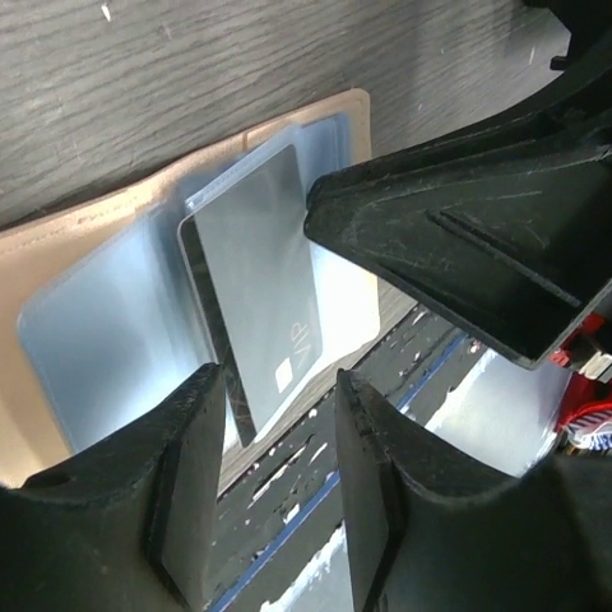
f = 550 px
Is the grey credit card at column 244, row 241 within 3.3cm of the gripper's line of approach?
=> Yes.
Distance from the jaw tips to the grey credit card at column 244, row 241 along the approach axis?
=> Roughly 4.0cm.
